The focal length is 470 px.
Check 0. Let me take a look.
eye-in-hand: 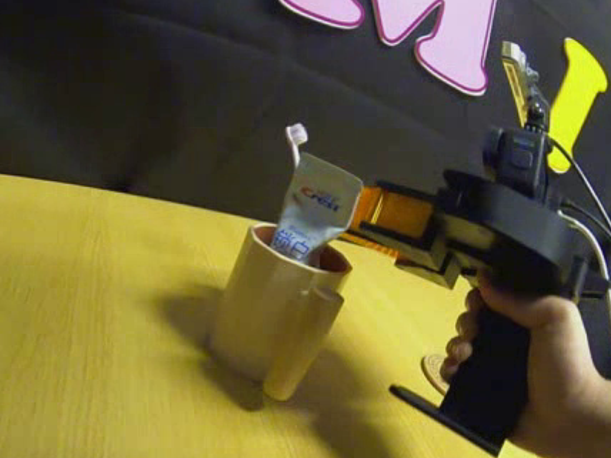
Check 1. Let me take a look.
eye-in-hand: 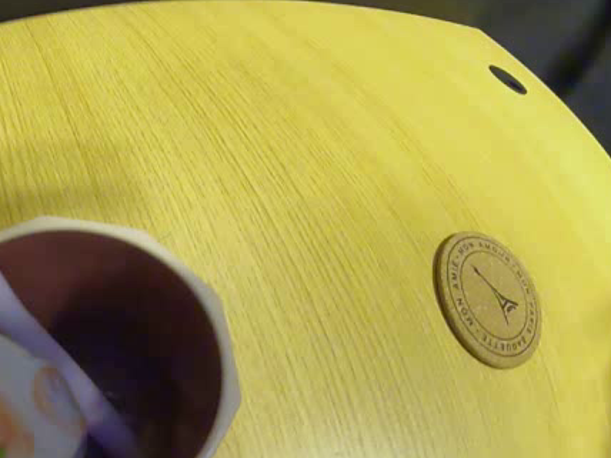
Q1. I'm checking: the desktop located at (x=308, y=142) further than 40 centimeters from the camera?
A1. No.

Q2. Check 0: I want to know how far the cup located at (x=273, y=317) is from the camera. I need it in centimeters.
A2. About 30.1 centimeters.

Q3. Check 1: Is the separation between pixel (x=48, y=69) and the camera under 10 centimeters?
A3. No.

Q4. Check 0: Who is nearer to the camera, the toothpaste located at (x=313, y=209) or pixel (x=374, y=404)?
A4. The toothpaste located at (x=313, y=209).

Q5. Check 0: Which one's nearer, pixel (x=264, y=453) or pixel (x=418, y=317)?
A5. Pixel (x=264, y=453).

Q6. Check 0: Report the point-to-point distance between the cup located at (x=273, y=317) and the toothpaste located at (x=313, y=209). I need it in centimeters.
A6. About 8.4 centimeters.

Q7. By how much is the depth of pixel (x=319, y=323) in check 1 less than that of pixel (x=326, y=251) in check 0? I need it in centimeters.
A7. 13.9 centimeters.

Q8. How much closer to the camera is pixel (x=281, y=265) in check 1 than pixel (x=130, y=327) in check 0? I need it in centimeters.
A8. 8.0 centimeters.

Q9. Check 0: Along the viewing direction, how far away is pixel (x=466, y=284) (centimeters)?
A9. About 85.4 centimeters.

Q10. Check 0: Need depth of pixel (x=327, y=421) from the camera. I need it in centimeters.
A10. About 30.1 centimeters.

